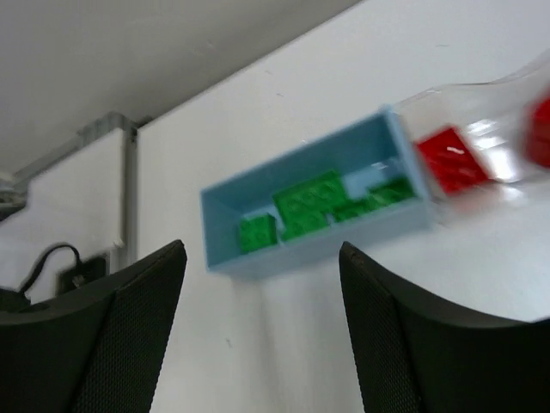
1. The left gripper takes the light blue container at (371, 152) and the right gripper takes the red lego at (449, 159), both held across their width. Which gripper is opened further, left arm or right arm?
left arm
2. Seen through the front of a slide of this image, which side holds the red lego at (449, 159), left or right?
right
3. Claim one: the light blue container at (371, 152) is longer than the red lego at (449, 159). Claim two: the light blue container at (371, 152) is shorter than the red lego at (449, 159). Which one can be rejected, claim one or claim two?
claim two
